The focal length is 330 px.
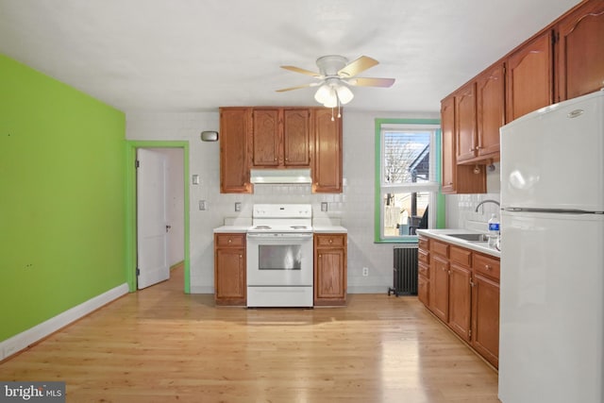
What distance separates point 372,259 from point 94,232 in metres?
3.47

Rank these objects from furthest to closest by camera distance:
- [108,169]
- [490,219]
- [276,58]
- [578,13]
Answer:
[108,169]
[490,219]
[276,58]
[578,13]

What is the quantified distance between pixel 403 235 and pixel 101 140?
13.5 feet

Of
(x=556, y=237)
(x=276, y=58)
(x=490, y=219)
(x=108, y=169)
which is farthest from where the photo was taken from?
(x=108, y=169)

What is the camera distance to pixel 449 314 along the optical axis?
3.11m

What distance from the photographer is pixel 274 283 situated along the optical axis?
3.86m

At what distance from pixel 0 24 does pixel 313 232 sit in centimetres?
317

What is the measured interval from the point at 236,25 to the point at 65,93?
230 centimetres

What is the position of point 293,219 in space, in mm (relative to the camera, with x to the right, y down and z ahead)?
(-122, 244, 4445)

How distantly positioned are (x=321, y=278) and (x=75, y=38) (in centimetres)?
321

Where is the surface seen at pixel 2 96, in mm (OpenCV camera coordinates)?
(-2420, -846, 2641)

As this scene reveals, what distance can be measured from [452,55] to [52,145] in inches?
148

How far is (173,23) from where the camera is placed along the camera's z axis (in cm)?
219

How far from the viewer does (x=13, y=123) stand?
2.75m

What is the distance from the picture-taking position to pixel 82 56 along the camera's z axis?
2.70m

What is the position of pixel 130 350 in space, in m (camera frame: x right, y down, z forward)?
(-1.47, 1.28, 2.81)

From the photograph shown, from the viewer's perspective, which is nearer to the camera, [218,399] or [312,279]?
[218,399]

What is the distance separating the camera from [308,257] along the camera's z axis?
3.88 metres

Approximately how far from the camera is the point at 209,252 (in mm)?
4500

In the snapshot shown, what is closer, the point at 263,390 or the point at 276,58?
the point at 263,390

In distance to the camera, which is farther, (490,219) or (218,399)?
(490,219)

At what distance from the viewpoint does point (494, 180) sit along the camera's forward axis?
11.1 ft

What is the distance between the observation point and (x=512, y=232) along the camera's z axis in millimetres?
1852
